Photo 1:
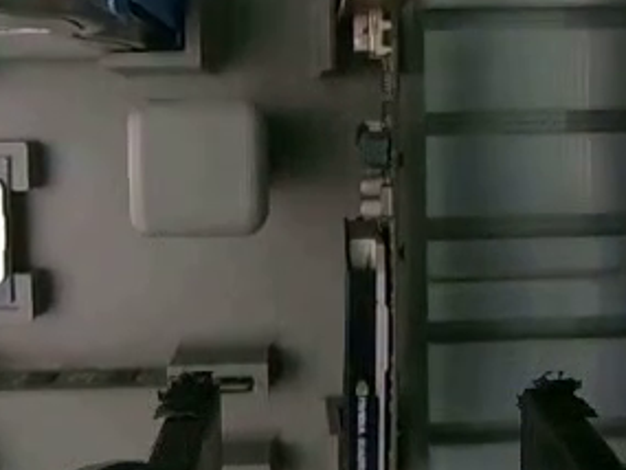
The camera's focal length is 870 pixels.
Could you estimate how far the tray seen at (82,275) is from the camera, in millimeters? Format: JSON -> {"estimate_mm": 327}
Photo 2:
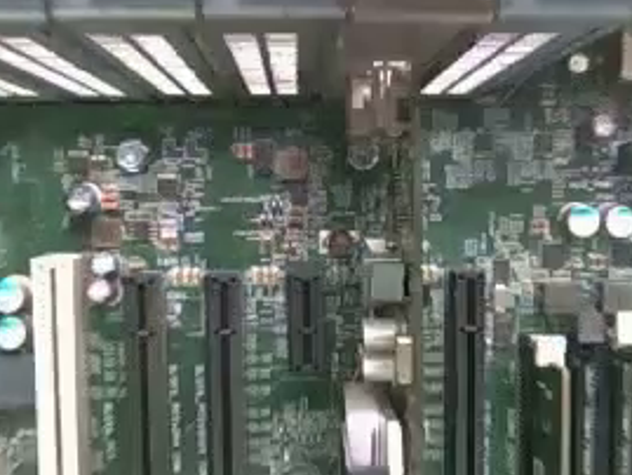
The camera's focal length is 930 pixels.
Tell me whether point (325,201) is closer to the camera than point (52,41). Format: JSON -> {"estimate": false}
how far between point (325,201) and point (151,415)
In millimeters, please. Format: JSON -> {"estimate_mm": 71}
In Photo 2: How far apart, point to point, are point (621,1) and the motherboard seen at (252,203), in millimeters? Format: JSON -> {"estimate_mm": 126}
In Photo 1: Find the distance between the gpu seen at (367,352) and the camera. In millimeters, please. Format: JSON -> {"estimate_mm": 255}
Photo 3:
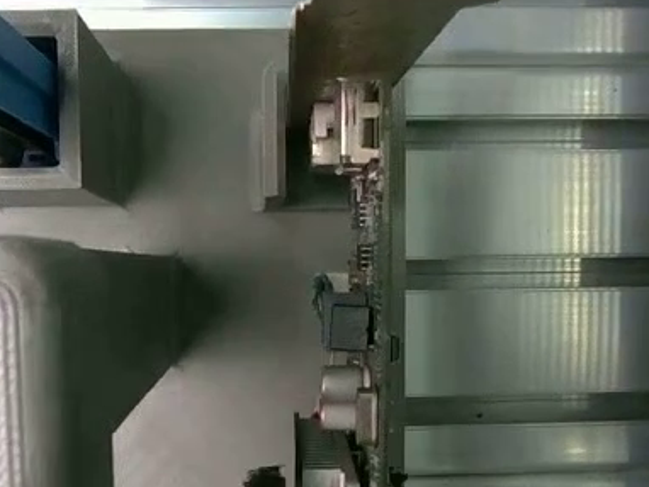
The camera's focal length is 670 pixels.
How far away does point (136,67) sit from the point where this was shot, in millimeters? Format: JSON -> {"estimate_mm": 184}
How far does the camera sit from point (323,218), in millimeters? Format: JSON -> {"estimate_mm": 188}
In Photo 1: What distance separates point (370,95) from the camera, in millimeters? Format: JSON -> {"estimate_mm": 320}
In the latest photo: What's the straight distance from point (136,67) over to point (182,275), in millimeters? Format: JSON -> {"estimate_mm": 58}
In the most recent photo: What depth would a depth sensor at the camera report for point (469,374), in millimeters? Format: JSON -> {"estimate_mm": 195}
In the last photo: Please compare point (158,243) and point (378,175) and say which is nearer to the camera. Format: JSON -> {"estimate": "point (378,175)"}
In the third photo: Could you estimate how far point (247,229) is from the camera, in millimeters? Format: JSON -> {"estimate_mm": 186}
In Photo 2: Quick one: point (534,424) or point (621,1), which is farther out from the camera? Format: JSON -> {"estimate": "point (534,424)"}
